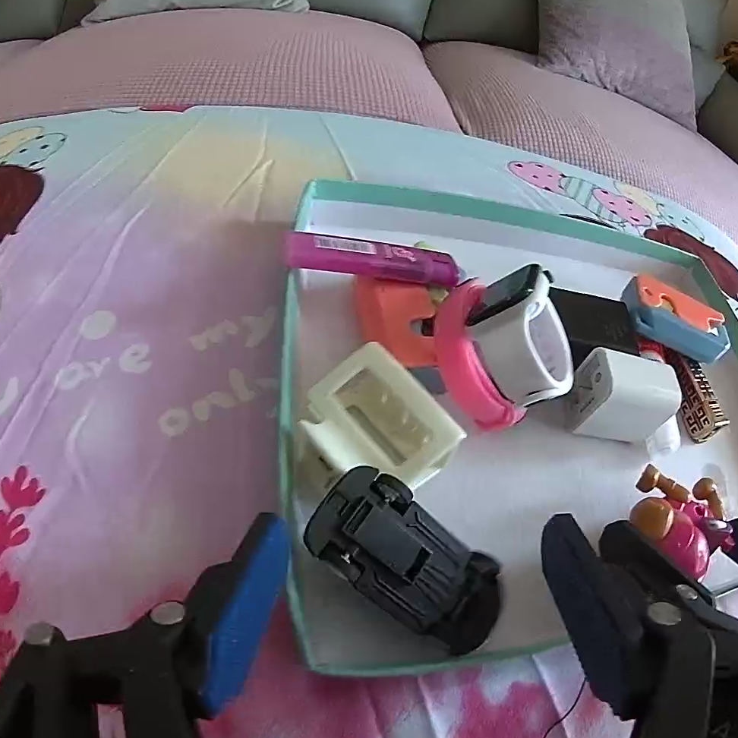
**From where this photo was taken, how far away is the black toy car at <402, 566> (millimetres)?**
around 134 mm

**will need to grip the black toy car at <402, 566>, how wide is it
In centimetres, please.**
around 3.3 cm

